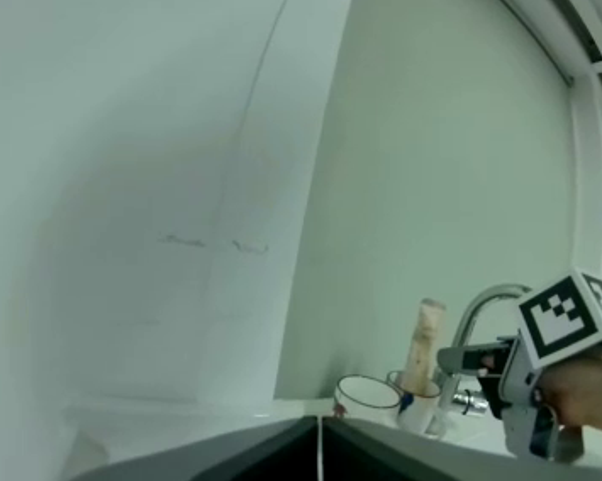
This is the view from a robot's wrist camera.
Q: Has the point @ (x=424, y=348) got more than 0.2 metres of space between it and the camera?
A: Yes
Q: I'd like the distance from the camera to the surface at (x=270, y=144).
A: 0.306 metres
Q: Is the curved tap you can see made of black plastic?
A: No, it's shiny silver metal.
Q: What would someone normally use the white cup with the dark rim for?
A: It is normally used for holding drinks.
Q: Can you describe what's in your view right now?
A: Two dark-rimmed cups, one with a wooden-looking stick upright in or behind it, stand near a metal tap against pale walls, with a hand-held device bearing a black-and-white marker on the right.
Q: For the surface at (x=260, y=307) and the surface at (x=441, y=199), which is farther from the camera?
A: The surface at (x=441, y=199)
